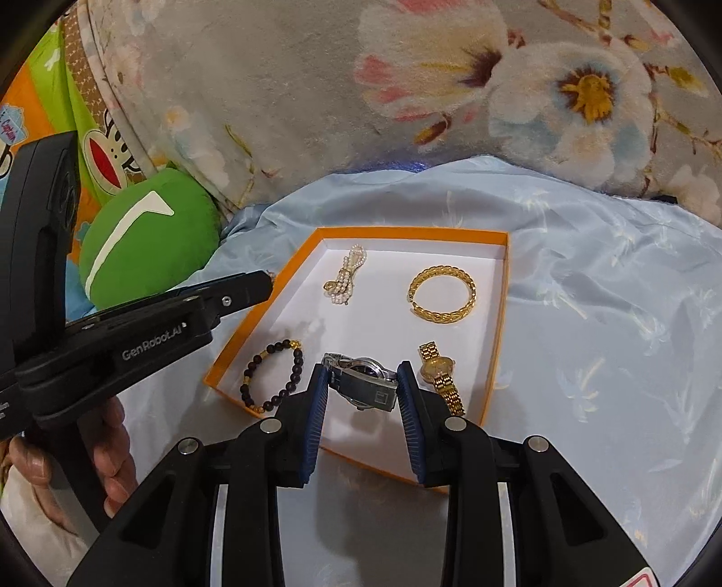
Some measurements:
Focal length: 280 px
Question: What is the distance between the camera and pixel (493, 449)? Reply in plain English.
Answer: The camera depth at pixel (493, 449) is 6.5 cm.

Question: depth of pixel (335, 270)
Reply in plain English.
Answer: Pixel (335, 270) has a depth from the camera of 29.1 cm.

Question: Along the viewing direction, how far away is pixel (327, 299)? Reply in plain English.
Answer: Pixel (327, 299) lies at roughly 26.7 cm from the camera.

Question: pixel (211, 219) further than 20 cm from cam
Answer: Yes.

Question: Find the depth of pixel (571, 258). Reply in plain English.
Answer: Pixel (571, 258) is at a depth of 19.3 cm.

Question: Roughly how far is pixel (205, 398) from pixel (335, 270) in the actual scene? Reply in plain English.
Answer: The distance from pixel (205, 398) to pixel (335, 270) is 18.5 cm.

Question: Tell me how far into the scene pixel (205, 398) sits, measured from the camera. Reply in plain English.
Answer: The estimated depth of pixel (205, 398) from the camera is 21.9 cm.

